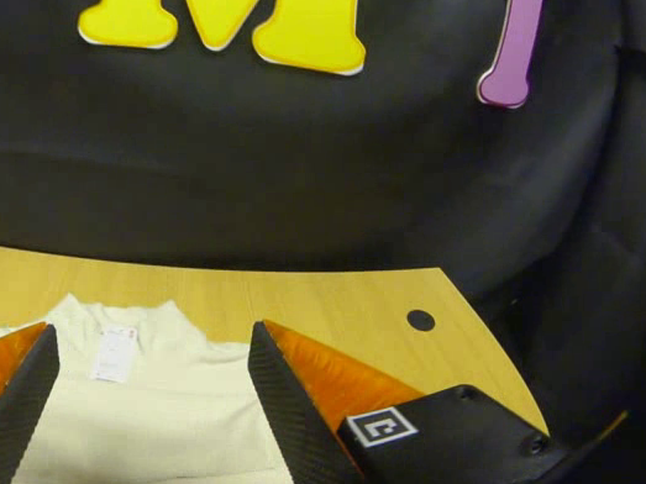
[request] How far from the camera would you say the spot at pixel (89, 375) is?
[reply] approx. 35.8 cm
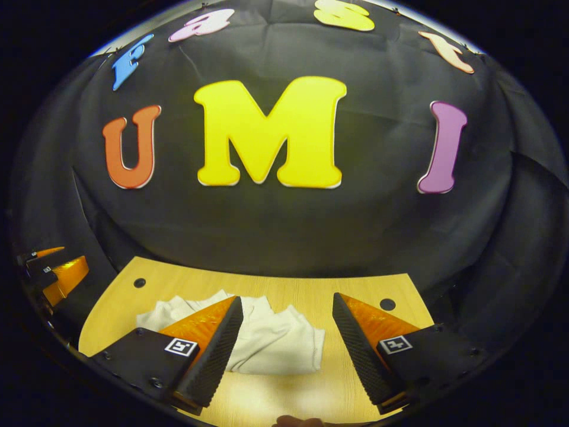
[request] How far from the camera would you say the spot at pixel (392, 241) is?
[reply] approx. 52.4 cm
